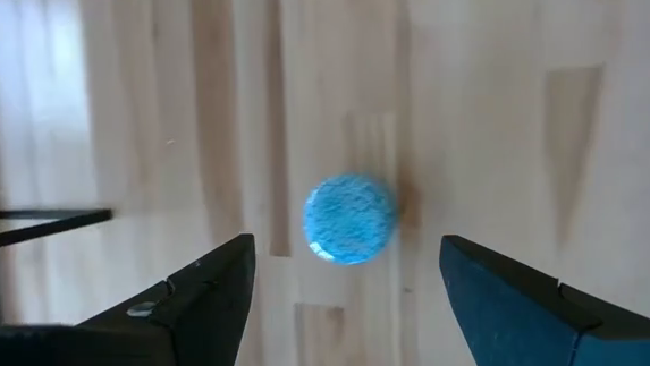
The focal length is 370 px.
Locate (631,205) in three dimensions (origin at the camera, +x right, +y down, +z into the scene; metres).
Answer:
(0.203, 0.015, 0.246)

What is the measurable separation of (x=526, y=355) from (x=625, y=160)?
242mm

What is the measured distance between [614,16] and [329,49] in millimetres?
191

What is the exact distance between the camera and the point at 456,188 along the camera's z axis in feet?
0.915

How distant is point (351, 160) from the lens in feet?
0.988

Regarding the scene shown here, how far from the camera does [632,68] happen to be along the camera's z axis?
0.241 meters

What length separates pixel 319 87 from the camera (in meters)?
0.306

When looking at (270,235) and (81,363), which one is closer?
(81,363)

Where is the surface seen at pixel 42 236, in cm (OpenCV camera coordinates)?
(-25.4, 4.8, 31.8)

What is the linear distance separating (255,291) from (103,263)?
0.189 meters

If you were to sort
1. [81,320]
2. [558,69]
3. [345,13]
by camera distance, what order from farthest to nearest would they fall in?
[81,320]
[345,13]
[558,69]

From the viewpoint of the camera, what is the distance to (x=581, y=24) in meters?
0.248

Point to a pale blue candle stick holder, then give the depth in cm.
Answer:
[348,218], 25.7 cm

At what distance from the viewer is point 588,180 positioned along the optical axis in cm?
25.3

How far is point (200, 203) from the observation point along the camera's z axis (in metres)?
0.350

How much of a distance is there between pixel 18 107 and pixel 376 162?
1.389ft

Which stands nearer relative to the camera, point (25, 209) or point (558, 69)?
point (558, 69)

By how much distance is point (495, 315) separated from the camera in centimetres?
7.9
